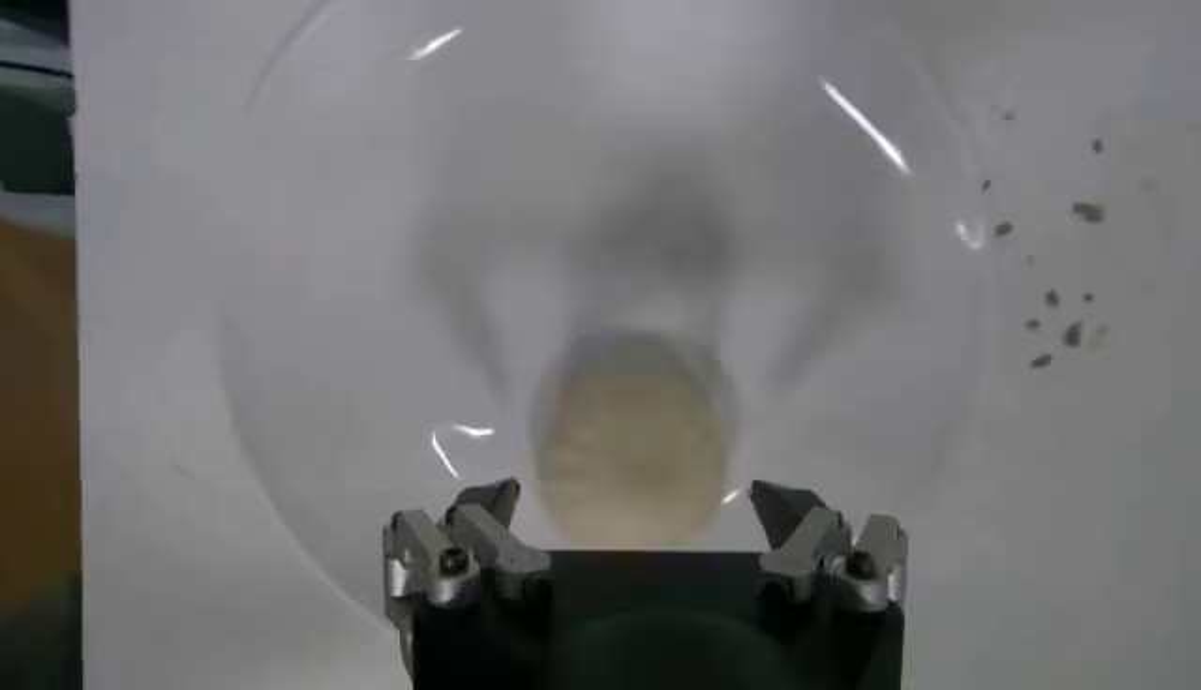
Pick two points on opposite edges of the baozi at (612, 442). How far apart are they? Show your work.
Physical size: about 8.2 cm
Edge pixels: (539, 442), (725, 442)
Size in pixels = 725 - 539 = 186 px
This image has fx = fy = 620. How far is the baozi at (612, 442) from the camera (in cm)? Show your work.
Distance = focal length * physical size / size in pixels = 620 * 8.2 / 186 = 27.3 cm
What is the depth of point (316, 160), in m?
0.24
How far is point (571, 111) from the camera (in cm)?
25.8
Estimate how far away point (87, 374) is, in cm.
26.4
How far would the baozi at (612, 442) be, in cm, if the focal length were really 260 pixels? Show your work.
Distance = focal length * physical size / size in pixels = 260 * 8.2 / 186 = 11.5 cm
